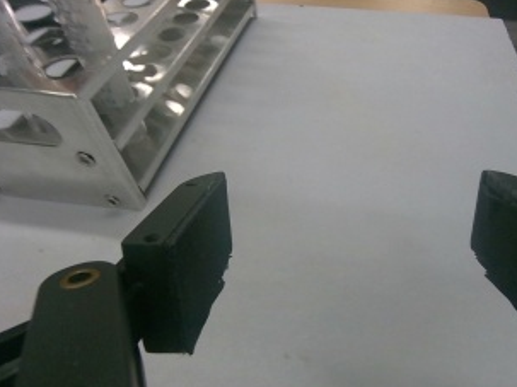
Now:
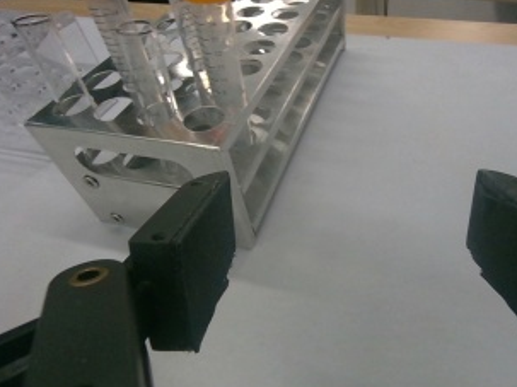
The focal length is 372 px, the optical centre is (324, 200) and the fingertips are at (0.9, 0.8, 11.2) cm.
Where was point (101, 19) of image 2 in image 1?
out of view
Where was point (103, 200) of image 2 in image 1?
out of view
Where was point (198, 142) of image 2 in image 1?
[52, 89]
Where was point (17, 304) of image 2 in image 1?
out of view
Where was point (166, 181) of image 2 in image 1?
[32, 138]
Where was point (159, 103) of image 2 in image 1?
[15, 53]
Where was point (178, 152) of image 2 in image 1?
[32, 102]
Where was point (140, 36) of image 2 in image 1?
out of view
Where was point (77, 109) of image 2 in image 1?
out of view
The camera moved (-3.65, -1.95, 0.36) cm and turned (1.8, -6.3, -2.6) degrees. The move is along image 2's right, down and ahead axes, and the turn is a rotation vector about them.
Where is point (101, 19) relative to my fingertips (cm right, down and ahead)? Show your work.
Match in image 1: out of view, so can't triangulate
Depth ≈ 16.1 cm
Right of the camera ≈ -9.8 cm
Down from the camera ≈ -8.0 cm
From the fingertips = (right, down, depth) - fingertips = (-9.8, -8.0, 16.1) - (0.9, 0.8, 11.2) = (-10.7, -8.8, 4.9) cm
Is that point where the fingertips would close? no
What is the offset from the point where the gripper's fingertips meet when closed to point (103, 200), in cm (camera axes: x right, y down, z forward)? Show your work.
Match in image 1: out of view, so can't triangulate
Depth ≈ 20.6 cm
Right of the camera ≈ -12.4 cm
Down from the camera ≈ 0.0 cm
From the fingertips = (right, down, depth) - fingertips = (-12.4, 0.0, 20.6) - (0.9, 0.8, 11.2) = (-13.3, -0.8, 9.4) cm
Is that point where the fingertips would close? no
